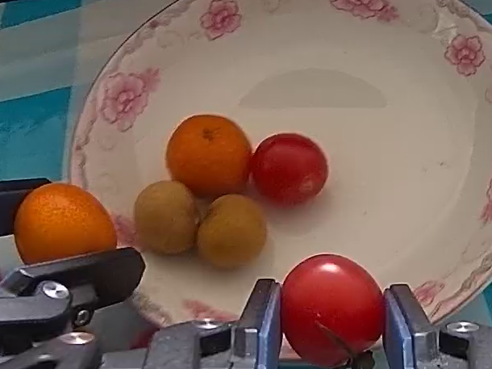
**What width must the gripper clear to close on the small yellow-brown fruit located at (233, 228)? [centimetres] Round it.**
My estimate is 2 cm.

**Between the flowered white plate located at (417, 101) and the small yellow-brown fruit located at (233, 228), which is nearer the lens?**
The small yellow-brown fruit is nearer the lens.

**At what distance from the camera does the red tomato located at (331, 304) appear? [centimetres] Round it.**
13 cm or so.

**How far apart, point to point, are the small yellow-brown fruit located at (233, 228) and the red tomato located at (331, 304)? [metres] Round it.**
Just about 0.08 m.

